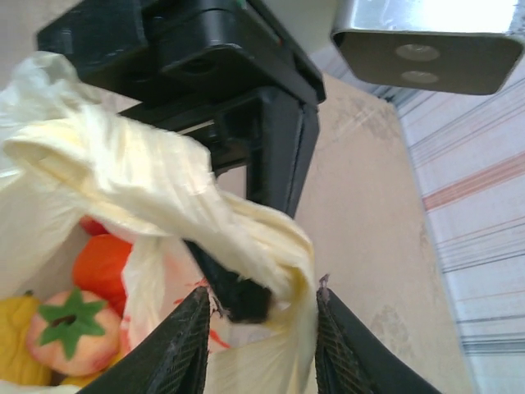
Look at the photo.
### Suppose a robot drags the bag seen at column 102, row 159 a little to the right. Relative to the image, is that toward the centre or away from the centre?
Toward the centre

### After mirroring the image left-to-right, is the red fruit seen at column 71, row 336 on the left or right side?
Right

